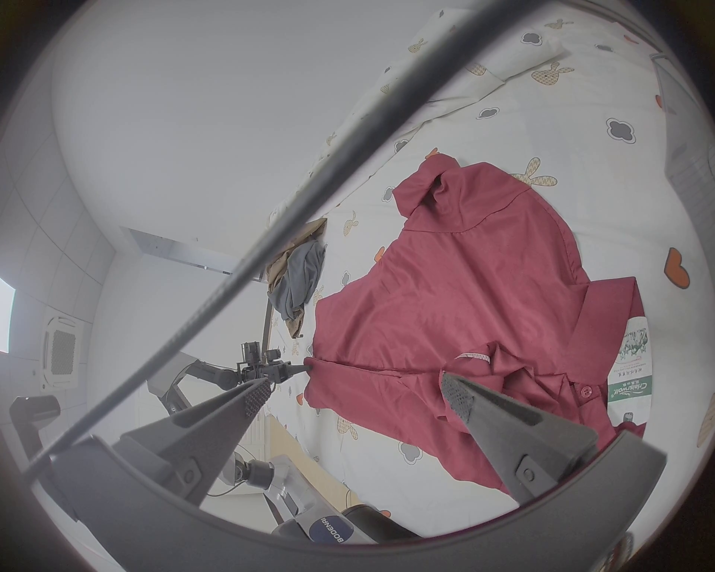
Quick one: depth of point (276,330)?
41.8 inches
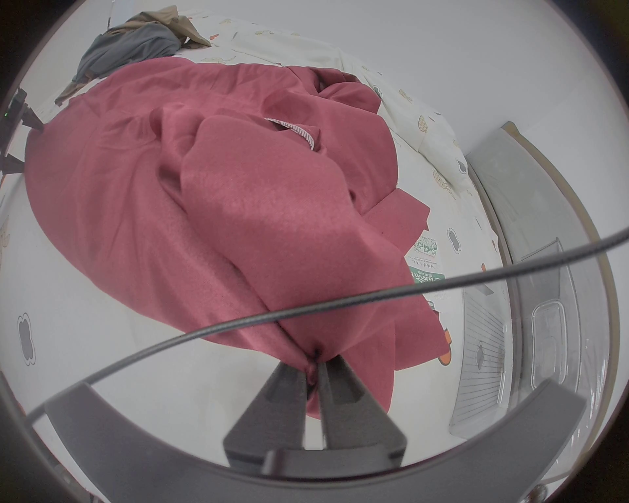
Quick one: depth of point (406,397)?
4.2 inches
